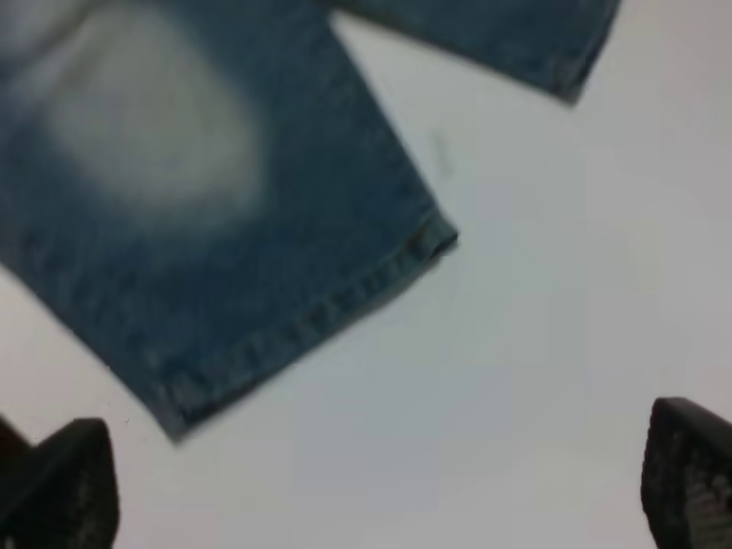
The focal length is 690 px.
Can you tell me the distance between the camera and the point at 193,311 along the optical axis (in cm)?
34.3

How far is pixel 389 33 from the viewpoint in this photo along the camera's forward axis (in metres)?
0.420

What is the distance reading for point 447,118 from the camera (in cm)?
41.5

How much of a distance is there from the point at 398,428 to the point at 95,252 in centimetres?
17.2

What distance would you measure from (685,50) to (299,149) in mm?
288

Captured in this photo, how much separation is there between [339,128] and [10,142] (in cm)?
16.5

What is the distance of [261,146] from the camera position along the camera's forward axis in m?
0.375

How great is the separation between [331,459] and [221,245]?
12.0 cm

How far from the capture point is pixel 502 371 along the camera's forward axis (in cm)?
37.8

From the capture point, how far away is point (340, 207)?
0.378 m

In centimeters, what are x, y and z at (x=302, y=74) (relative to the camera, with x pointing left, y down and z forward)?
(3.7, -11.2, 39.2)

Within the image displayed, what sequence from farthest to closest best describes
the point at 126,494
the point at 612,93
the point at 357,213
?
1. the point at 612,93
2. the point at 357,213
3. the point at 126,494

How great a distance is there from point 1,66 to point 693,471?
0.364 m

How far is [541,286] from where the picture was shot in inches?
15.72

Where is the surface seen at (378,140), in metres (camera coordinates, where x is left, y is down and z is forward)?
(-0.005, -0.076, 0.394)

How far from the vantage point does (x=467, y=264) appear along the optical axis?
1.281ft

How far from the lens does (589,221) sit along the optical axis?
421 mm

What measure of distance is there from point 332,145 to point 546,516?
22.7cm

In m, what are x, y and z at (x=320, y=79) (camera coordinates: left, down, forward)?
(0.027, -0.110, 0.394)

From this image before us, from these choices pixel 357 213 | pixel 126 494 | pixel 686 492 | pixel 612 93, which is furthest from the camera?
pixel 612 93

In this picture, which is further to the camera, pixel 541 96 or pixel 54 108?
pixel 541 96

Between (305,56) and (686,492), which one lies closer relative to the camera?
(686,492)

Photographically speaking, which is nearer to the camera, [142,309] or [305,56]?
[142,309]
